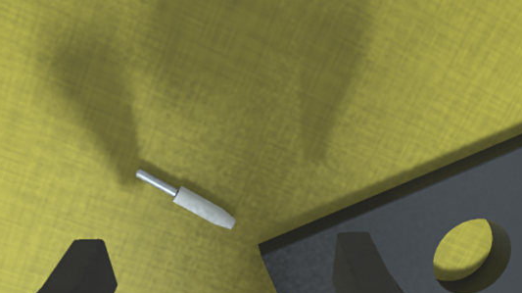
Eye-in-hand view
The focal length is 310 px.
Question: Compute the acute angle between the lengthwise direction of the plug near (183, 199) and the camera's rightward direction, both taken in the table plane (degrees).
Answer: 33 deg

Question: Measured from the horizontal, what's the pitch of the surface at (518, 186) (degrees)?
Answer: 0 deg

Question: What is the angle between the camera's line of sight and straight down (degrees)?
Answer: 15 deg

